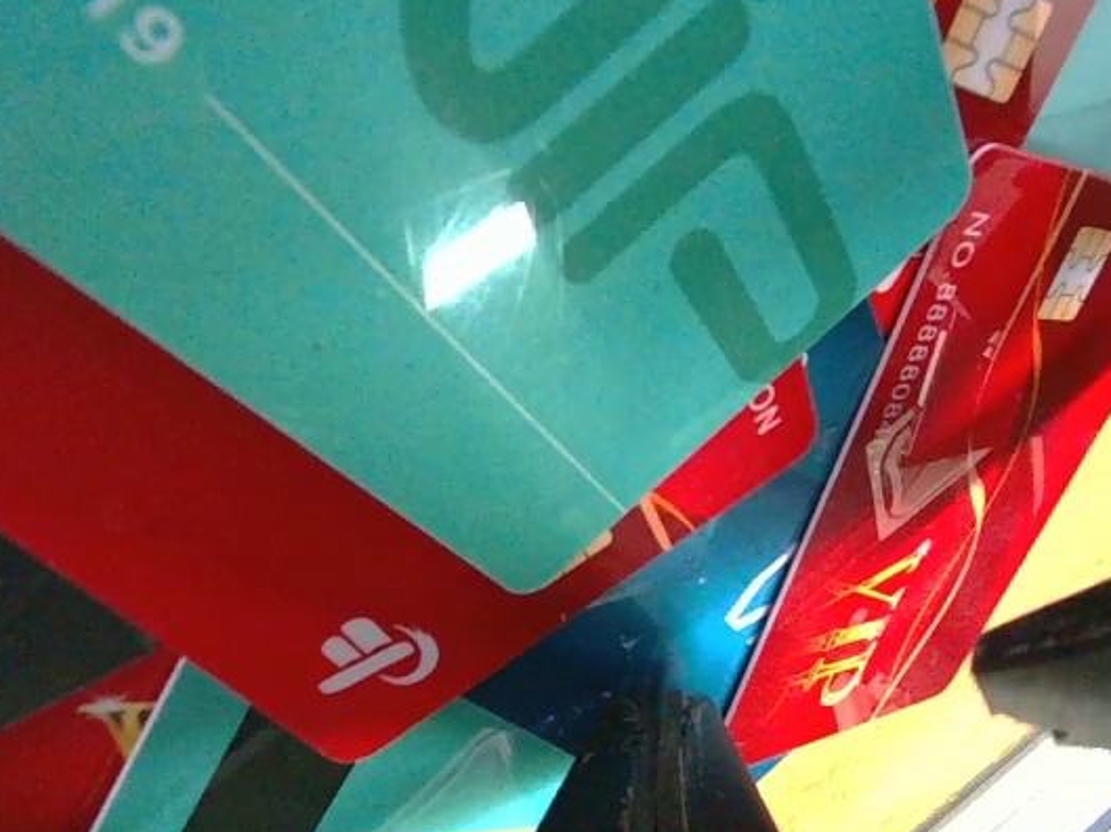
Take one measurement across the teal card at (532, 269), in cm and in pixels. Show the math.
True size ≈ 6.0 cm
Endpoints: (57, 269), (889, 269)
Size in pixels = 889 - 57 = 832 px
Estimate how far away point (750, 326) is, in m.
0.07
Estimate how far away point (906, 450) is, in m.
0.09
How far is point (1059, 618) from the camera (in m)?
0.08
